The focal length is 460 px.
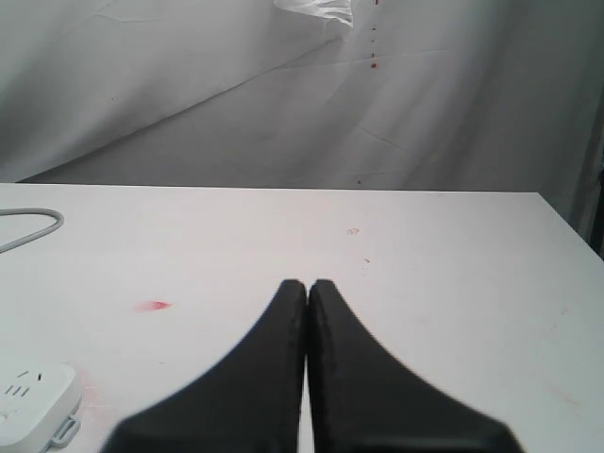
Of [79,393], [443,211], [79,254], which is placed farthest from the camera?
[443,211]

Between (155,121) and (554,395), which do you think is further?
(155,121)

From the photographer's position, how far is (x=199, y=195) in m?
0.691

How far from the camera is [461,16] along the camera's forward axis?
86.3cm

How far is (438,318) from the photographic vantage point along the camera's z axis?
1.444 feet

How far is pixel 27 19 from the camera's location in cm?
85.6

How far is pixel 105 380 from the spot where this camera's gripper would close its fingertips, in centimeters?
31.1

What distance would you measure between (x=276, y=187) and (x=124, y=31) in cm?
42.0

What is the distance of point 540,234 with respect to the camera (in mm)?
589

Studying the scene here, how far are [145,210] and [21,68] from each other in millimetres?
487

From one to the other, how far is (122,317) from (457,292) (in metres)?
0.329

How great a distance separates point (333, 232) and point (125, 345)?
280 mm

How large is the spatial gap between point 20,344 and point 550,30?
0.950m

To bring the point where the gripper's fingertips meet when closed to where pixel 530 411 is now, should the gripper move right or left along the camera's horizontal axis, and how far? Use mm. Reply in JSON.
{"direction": "right", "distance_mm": 168}

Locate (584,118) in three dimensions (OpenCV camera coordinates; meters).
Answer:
(0.560, -0.175, 0.929)

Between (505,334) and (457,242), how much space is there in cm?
16.5

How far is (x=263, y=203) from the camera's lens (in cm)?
66.8

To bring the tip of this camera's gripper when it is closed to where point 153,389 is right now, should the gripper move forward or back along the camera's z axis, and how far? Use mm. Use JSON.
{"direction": "forward", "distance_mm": 241}

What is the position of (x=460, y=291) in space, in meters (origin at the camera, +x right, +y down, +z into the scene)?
(0.162, 0.086, 0.479)

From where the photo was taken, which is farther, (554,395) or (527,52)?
(527,52)

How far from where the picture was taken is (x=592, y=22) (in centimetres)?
85.5

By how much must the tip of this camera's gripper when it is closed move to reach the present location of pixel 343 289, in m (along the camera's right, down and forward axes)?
(0.042, 0.051, 0.360)

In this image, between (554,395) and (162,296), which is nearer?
(554,395)

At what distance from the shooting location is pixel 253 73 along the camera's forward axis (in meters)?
0.907

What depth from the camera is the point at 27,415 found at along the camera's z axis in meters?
0.317

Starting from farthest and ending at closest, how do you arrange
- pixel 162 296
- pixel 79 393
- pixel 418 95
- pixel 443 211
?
pixel 418 95 → pixel 443 211 → pixel 162 296 → pixel 79 393

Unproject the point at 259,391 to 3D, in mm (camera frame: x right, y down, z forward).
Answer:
(-6, 26, 66)
